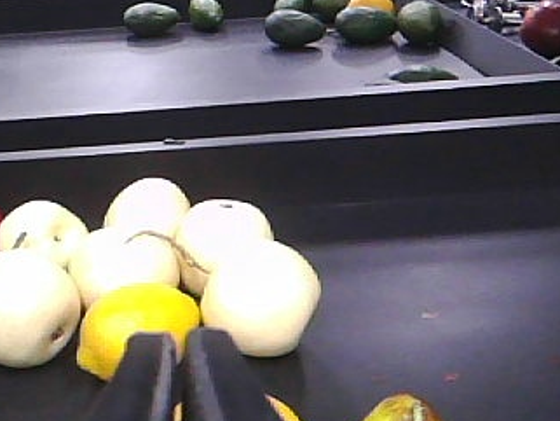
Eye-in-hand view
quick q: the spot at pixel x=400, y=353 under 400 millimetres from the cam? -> no
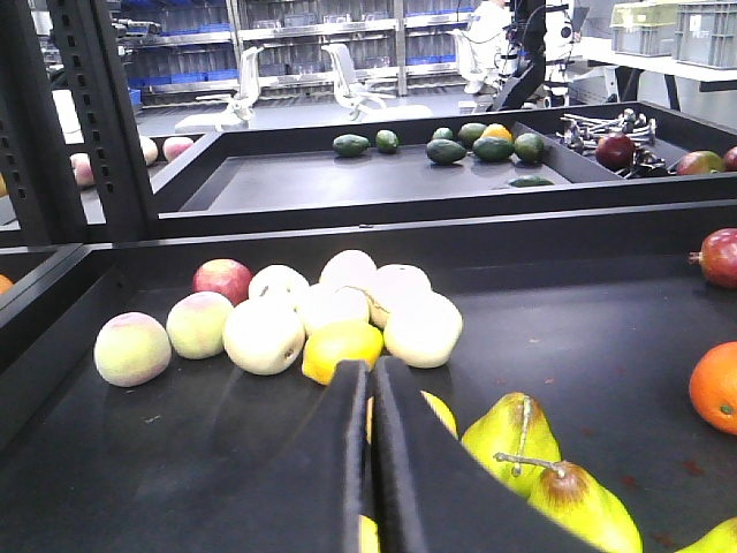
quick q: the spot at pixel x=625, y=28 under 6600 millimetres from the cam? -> yes
